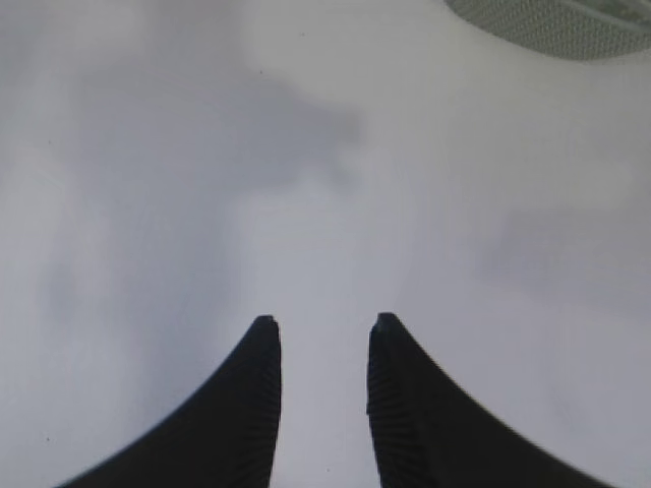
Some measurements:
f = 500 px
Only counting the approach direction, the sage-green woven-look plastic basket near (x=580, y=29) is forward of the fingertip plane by 195 millimetres.
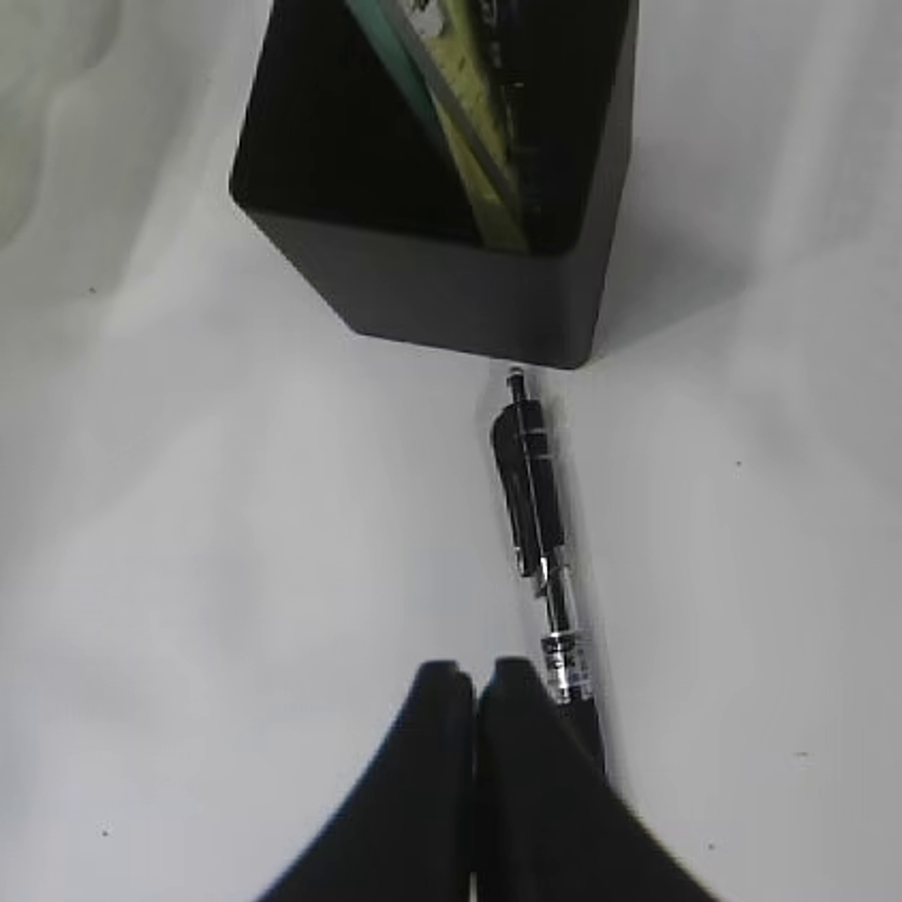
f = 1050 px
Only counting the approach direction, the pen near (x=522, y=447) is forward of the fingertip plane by 175 millimetres.
